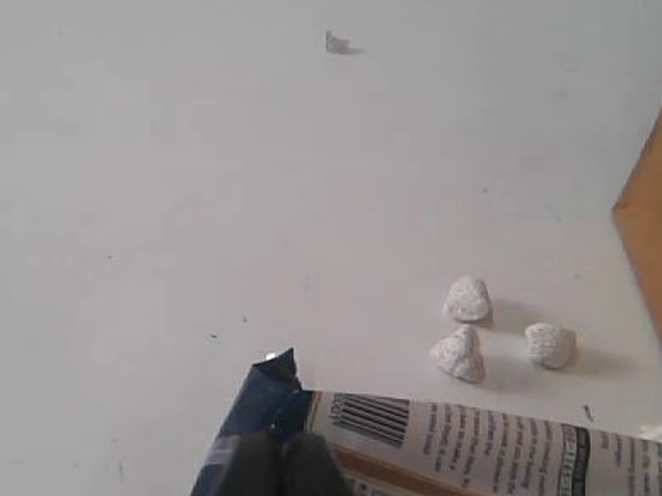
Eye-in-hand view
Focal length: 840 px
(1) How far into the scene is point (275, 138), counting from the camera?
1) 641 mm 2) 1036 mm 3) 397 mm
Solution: 3
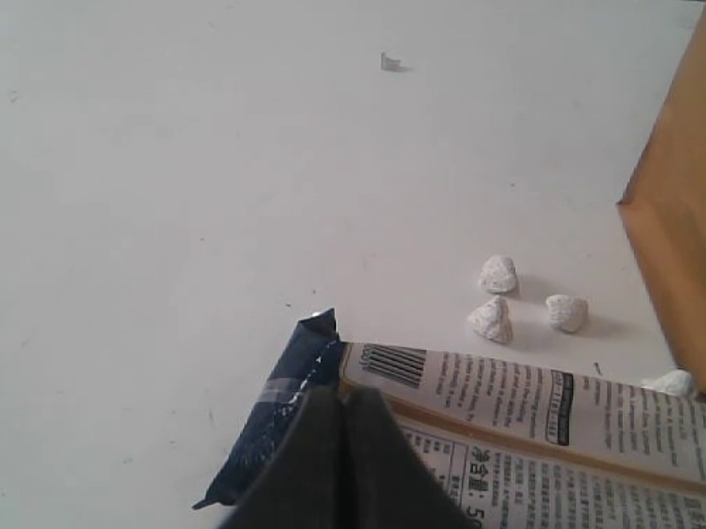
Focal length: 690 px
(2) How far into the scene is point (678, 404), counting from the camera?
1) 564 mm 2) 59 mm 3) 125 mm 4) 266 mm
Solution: 4
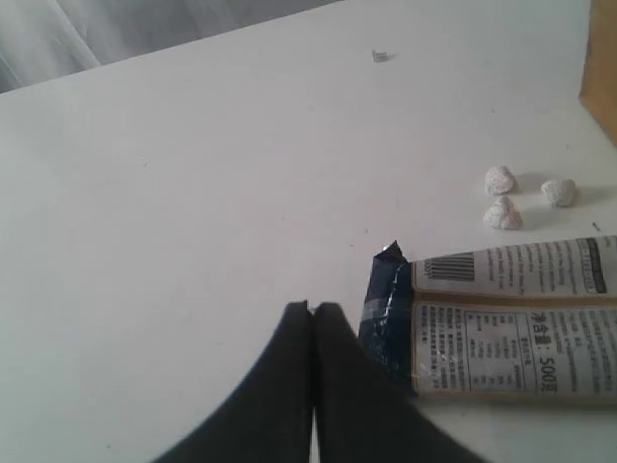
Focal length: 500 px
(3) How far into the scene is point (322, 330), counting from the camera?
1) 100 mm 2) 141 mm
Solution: 1
